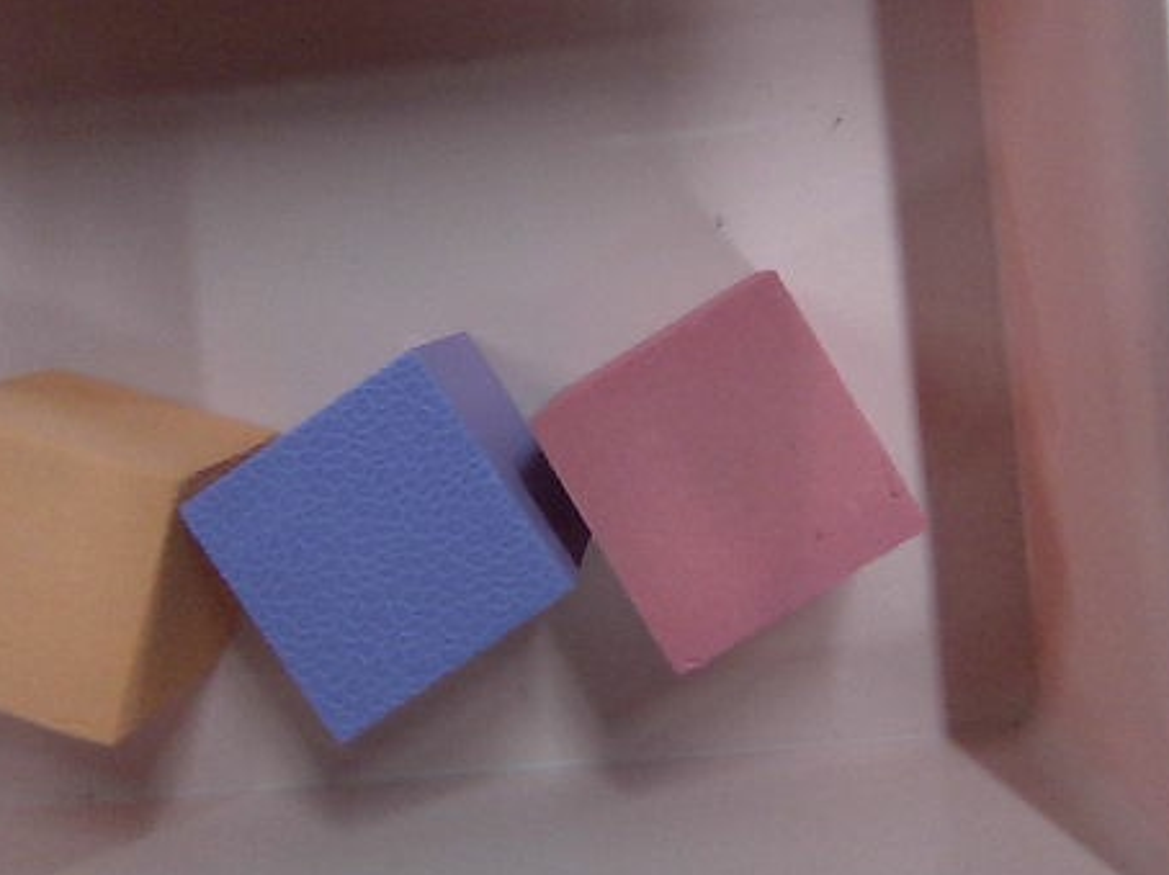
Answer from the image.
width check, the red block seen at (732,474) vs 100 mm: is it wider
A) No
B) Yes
A
